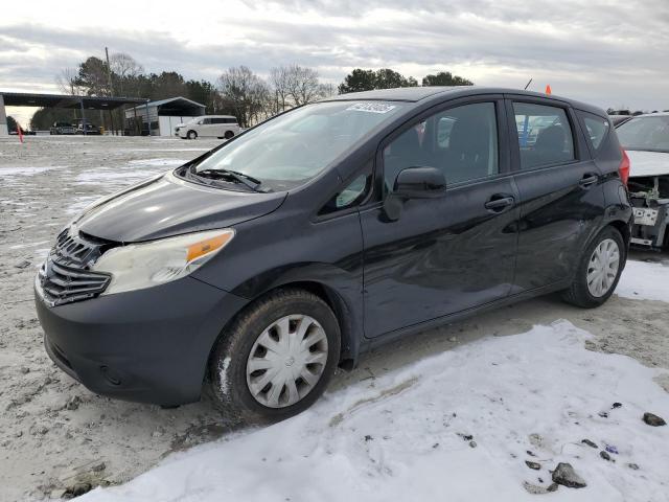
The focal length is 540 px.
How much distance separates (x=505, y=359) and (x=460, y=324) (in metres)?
0.65

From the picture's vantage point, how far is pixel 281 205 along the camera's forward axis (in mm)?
2678

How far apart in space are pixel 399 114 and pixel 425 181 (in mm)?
531

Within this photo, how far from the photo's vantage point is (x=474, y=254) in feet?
11.0

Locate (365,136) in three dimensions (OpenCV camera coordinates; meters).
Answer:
(0.17, -0.64, 3.03)

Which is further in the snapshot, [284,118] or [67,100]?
[67,100]

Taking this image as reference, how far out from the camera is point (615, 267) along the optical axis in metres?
4.51

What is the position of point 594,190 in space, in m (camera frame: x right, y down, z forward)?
(2.01, -0.47, 4.16)

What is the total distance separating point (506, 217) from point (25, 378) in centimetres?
311

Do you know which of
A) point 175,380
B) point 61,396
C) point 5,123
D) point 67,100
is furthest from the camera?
point 67,100

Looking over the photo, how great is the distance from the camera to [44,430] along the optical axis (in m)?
2.68

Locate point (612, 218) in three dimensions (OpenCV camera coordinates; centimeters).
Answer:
(222, -26, 429)

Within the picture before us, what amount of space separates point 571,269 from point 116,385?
332 centimetres

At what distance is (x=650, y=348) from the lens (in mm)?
3705

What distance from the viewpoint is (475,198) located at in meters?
3.37

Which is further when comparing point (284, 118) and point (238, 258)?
point (284, 118)

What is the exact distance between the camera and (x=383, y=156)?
3.01 metres

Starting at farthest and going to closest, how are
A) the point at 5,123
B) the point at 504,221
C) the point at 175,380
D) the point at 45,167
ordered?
1. the point at 5,123
2. the point at 45,167
3. the point at 504,221
4. the point at 175,380

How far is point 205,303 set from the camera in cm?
239

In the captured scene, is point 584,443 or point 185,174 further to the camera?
point 185,174

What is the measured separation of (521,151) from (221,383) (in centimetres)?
255

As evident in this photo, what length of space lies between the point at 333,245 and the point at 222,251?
59cm

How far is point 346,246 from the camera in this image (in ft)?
9.16
